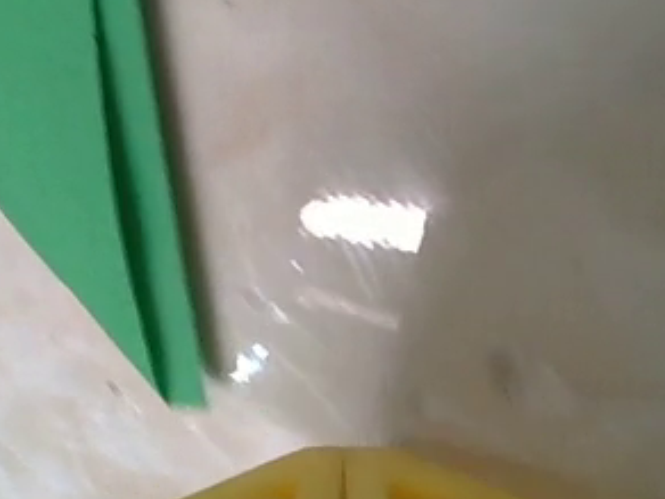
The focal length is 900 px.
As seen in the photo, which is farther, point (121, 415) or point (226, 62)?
point (121, 415)

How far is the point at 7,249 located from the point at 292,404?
0.044 meters

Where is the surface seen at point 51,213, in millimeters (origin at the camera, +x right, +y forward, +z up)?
(-33, 106, 4)

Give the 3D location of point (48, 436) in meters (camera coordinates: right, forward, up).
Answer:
(-0.039, 0.128, -0.026)

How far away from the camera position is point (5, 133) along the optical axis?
105mm

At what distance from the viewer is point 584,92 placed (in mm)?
69

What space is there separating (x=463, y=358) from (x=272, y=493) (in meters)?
0.021

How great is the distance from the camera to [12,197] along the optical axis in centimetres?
10.9

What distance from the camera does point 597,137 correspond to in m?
0.070

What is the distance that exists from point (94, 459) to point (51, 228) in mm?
35

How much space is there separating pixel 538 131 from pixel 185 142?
37 mm

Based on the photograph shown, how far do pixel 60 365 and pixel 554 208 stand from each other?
2.87 inches

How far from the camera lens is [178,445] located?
113mm

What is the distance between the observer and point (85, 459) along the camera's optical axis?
125mm

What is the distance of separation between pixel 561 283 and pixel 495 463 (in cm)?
2.2

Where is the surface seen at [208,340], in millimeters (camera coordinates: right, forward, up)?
(-14, 102, -10)

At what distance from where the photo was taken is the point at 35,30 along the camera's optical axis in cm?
9.6

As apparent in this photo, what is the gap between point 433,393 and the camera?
0.292ft

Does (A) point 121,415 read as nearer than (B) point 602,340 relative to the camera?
No

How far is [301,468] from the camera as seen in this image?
0.086 m
